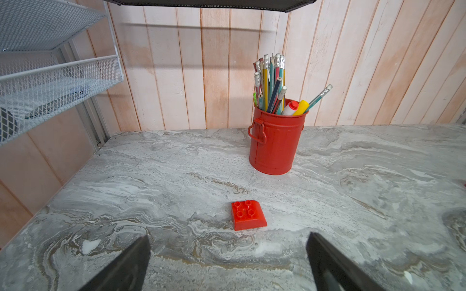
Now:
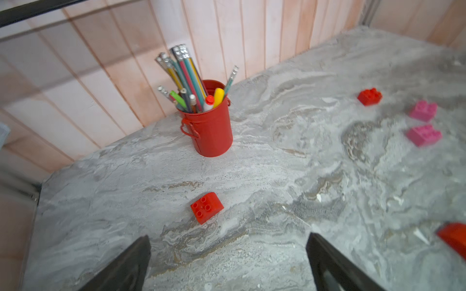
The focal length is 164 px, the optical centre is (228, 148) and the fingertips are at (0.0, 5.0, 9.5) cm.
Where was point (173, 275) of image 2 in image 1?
[185, 269]
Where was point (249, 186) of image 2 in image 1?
[302, 217]
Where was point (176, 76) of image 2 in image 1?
[267, 78]
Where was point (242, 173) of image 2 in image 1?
[296, 201]
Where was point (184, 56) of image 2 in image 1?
[281, 66]
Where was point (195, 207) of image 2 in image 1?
[237, 206]
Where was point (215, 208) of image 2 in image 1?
[258, 219]
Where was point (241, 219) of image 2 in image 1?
[285, 248]
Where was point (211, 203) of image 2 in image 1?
[256, 210]
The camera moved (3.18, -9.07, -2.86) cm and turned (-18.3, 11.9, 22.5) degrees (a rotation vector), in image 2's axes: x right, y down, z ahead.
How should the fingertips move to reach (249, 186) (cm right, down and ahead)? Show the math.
Same point in image 1: (302, 217)
Lens distortion: small
Without the rotation = (302, 217) rotated by (18.3, -11.9, -22.5) degrees = (270, 137)
Shift in y = 137 - 186 = -49 px
Pixels from centre = 137 - 148 = -11 px
Depth = (focal length · move down - pixels from centre · move ahead) / shift = (164 · (-9.07) - (-11) · (-2.86)) / (-49) = (-1487.48 - 31.46) / (-49) = -1518.94 / (-49) = 31.0 cm
Right of the camera ≈ 3.9 cm
Down from the camera ≈ 6.7 cm
Offset = (right, down, depth) - fingertips = (3.9, 6.7, 31.0) - (0.0, 5.0, 9.5) = (3.9, 1.7, 21.5) cm
Would the fingertips close on that exact spot? no
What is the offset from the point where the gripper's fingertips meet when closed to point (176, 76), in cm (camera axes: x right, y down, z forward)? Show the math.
Same point in image 1: (267, 78)
Lens distortion: small
Without the rotation = (267, 78) rotated by (18.3, -11.9, -22.5) degrees = (190, 0)
Shift in y = 0 - 76 = -76 px
Pixels from centre = 0 - 148 = -148 px
Depth = (focal length · move down - pixels from centre · move ahead) / shift = (164 · (-9.07) - (-148) · (-2.86)) / (-76) = (-1487.48 - 423.28) / (-76) = -1910.76 / (-76) = 25.1 cm
Right of the camera ≈ -8.0 cm
Down from the camera ≈ -10.3 cm
Offset = (right, down, depth) - fingertips = (-8.0, -10.3, 25.1) - (0.0, 5.0, 9.5) = (-8.0, -15.3, 15.6) cm
Would the fingertips close on that exact spot? no
